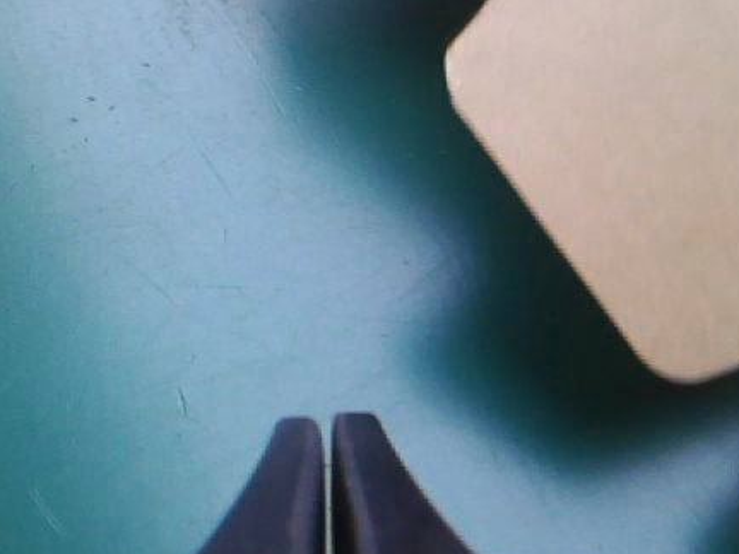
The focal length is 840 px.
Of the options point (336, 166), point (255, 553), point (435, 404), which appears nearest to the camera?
point (255, 553)

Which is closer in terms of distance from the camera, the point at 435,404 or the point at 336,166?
the point at 435,404

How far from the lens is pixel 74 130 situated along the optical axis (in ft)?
1.151

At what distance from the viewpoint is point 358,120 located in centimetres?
36.4

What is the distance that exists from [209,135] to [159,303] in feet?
0.273

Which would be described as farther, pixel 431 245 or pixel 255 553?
pixel 431 245

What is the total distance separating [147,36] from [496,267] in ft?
0.632

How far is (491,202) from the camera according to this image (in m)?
0.345

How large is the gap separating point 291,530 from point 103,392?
221 millimetres

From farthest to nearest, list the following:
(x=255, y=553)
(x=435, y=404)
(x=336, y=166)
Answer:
(x=336, y=166) → (x=435, y=404) → (x=255, y=553)

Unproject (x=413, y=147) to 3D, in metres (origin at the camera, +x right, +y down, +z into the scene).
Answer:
(0.018, -0.055, 0.358)

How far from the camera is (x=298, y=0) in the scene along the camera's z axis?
15.82 inches

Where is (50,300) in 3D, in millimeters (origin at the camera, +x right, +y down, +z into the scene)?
(-118, 9, 308)

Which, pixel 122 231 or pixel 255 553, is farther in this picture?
pixel 122 231

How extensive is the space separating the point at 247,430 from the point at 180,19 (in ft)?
0.678

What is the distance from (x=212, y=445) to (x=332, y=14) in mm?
218

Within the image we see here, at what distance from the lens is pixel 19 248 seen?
319 mm

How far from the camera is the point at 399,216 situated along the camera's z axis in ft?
1.110

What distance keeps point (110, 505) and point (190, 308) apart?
0.075m

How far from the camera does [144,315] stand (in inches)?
12.10

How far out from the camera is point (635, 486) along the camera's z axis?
11.24 inches

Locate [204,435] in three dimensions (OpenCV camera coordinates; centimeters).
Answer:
(-5.6, 5.4, 28.5)

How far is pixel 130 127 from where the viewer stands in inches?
13.93
